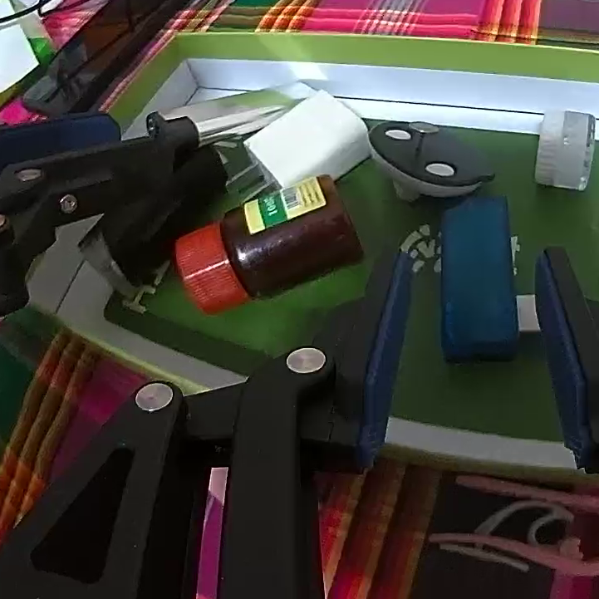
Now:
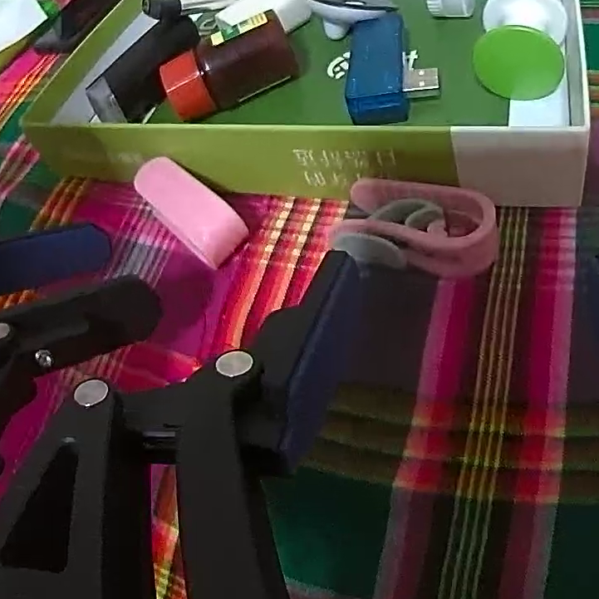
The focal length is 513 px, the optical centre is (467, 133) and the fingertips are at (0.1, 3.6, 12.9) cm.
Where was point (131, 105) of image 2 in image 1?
[137, 266]
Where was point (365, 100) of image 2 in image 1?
[467, 344]
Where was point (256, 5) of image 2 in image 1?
[300, 144]
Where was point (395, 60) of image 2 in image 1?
[503, 279]
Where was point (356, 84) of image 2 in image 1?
[454, 315]
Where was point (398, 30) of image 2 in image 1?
[503, 224]
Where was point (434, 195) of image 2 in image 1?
[565, 503]
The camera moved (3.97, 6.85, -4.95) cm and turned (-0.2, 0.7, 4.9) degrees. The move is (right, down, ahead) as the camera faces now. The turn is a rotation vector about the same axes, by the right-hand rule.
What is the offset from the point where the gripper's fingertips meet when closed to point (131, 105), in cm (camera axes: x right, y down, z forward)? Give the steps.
Same point in image 1: (137, 266)
Lens distortion: too large to triangulate
Estimated depth: about 19.5 cm
Right of the camera: about -15.1 cm
Down from the camera: about -1.3 cm
From the fingertips = (right, down, depth) - fingertips = (-15.1, -1.3, 19.5) - (0.1, 3.6, 12.9) = (-15.2, -4.9, 6.6) cm
Between the fingers? no
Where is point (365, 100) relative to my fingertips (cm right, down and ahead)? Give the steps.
Same point in image 1: (467, 344)
Lens distortion: large, but it has little effect on this depth
Without the rotation = (467, 344) rotated by (0.2, -0.7, -4.9) degrees = (479, 341)
Parallax in y = 341 - 100 = 241 px
Pixels from centre = 341 - 133 = 208 px
Depth = (focal length * move down - pixels from centre * move ahead) / parallax = (513 * 6.85 - 208 * (-4.95)) / 241 = (3514.05 - (-1029.6)) / 241 = 4543.65 / 241 = 18.9 cm
Right of the camera = (x - centre x) * depth / focal length = (365 - 467) * 18.9 / 513 = -3.8 cm
Down from the camera = (y - centre y) * depth / focal length = (100 - 133) * 18.9 / 513 = -1.2 cm
From the fingertips = (right, down, depth) - fingertips = (-3.8, -1.2, 18.9) - (0.1, 3.6, 12.9) = (-3.9, -4.8, 6.0) cm
Between the fingers? no
